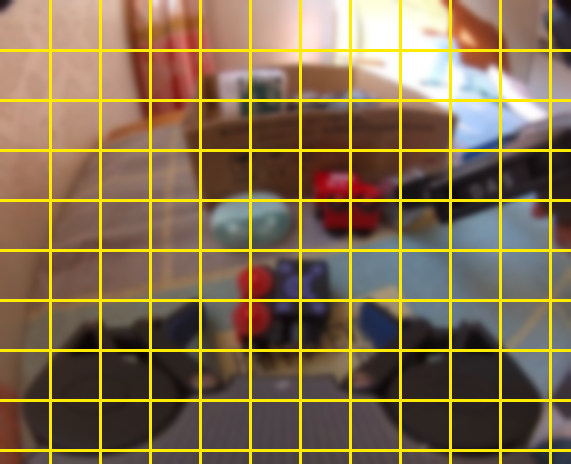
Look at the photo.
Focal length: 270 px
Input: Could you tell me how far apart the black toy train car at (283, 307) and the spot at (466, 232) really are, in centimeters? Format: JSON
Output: {"answer_cm": 18.6}
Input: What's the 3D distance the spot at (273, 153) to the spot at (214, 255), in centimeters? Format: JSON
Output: {"answer_cm": 8.7}
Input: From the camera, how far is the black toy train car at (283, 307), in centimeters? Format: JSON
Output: {"answer_cm": 12.4}
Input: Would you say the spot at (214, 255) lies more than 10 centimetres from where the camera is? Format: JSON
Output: {"answer": true}
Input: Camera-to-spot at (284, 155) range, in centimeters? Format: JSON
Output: {"answer_cm": 19.4}
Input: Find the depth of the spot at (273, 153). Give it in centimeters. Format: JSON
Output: {"answer_cm": 19.1}
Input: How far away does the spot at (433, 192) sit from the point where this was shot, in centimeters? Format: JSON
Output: {"answer_cm": 11.7}
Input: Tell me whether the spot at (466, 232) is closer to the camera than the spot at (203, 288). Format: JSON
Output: {"answer": false}
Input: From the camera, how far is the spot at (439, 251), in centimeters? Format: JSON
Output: {"answer_cm": 18.4}
